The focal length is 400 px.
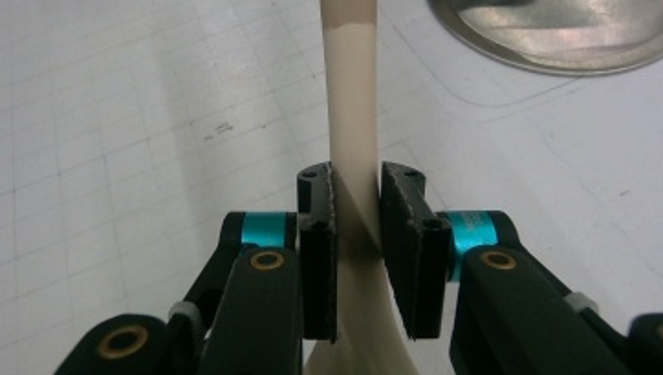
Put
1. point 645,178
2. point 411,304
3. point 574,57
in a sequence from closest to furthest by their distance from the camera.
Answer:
point 411,304 < point 645,178 < point 574,57

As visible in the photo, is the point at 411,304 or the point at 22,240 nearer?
the point at 411,304

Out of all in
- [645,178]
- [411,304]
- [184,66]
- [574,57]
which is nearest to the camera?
[411,304]

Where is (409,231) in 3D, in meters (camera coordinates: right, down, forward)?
(0.016, 0.009, 0.081)

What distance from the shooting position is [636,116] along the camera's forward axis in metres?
0.189

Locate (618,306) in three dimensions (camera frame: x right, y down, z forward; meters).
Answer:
(0.107, 0.044, 0.152)

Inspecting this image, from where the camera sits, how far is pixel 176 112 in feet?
0.689

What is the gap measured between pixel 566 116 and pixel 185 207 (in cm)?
18.5

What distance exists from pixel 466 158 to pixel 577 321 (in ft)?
0.450

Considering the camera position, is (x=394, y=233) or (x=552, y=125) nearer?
(x=394, y=233)

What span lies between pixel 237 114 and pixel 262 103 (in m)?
0.015

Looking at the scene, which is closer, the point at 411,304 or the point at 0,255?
the point at 411,304

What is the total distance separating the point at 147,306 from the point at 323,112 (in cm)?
12.1

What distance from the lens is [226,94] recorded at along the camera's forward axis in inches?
8.41

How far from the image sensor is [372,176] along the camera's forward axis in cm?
10.1

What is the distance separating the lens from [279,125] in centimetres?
20.1

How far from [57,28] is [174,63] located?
9.7cm

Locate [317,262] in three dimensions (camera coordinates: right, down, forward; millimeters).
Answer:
(-3, 14, 75)

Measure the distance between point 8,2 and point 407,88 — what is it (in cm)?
28.5

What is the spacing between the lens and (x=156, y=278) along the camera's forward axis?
0.169 meters

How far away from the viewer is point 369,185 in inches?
3.95

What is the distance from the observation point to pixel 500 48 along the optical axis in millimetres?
210

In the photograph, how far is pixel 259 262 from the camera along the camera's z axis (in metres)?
0.068
